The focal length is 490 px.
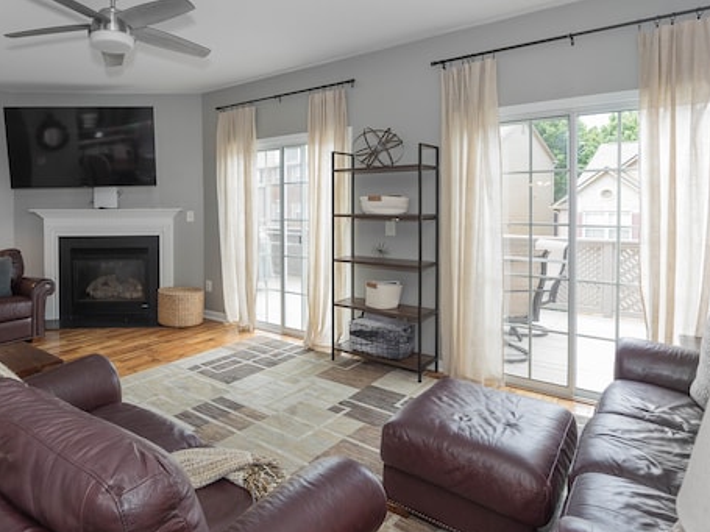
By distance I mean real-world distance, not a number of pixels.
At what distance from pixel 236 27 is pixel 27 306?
11.1 feet

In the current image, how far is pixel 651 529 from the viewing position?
1500 millimetres

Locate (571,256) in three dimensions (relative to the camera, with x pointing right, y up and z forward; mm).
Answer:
(1522, 72, 3652)

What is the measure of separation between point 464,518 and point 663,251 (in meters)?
2.17

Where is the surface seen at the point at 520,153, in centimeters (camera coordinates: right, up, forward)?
(123, 85, 380)

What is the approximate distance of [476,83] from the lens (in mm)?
3745

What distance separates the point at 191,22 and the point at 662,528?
3854 mm

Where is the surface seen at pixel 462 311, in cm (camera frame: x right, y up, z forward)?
(82, -35, 395)

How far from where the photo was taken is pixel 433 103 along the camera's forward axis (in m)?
4.04

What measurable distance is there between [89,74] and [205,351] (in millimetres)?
3102

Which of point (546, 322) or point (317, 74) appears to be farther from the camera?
point (317, 74)

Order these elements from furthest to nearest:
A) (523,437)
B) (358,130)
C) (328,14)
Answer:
(358,130), (328,14), (523,437)

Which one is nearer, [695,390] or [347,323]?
[695,390]

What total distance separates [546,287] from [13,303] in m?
4.79

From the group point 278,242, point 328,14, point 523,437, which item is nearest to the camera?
point 523,437

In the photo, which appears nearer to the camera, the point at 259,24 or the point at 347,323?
the point at 259,24

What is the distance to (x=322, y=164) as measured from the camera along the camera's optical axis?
463cm

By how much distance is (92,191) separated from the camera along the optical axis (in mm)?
5641

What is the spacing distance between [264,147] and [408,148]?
1788 mm

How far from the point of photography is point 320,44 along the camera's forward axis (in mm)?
4133

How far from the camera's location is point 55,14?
3242 mm

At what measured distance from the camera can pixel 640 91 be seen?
3.21 meters

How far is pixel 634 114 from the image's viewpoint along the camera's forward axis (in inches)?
133
